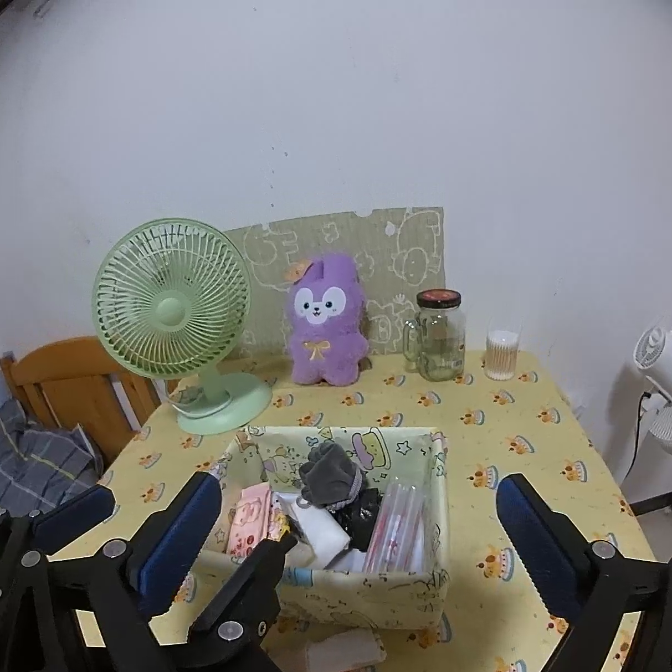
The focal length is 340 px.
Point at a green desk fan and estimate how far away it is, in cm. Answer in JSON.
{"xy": [171, 291], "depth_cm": 35.3}
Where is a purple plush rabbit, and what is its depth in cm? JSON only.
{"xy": [325, 306], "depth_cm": 55.1}
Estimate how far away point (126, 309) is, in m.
0.346
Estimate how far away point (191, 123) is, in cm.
46.3
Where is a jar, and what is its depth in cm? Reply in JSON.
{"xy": [436, 333], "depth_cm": 52.3}
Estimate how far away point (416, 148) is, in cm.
48.4
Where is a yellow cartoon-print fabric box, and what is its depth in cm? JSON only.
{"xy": [408, 601], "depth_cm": 18.5}
